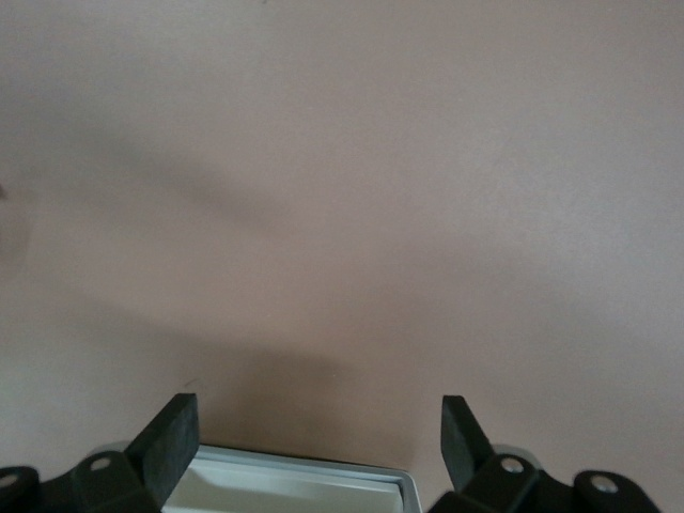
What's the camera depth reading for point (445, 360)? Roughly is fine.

44 centimetres.

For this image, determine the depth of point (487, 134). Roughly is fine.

37 centimetres.

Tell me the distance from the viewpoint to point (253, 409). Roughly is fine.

46 centimetres.

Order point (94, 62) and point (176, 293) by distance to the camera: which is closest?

Point (94, 62).

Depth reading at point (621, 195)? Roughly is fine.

39 centimetres.

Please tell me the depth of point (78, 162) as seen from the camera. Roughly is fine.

38 centimetres.

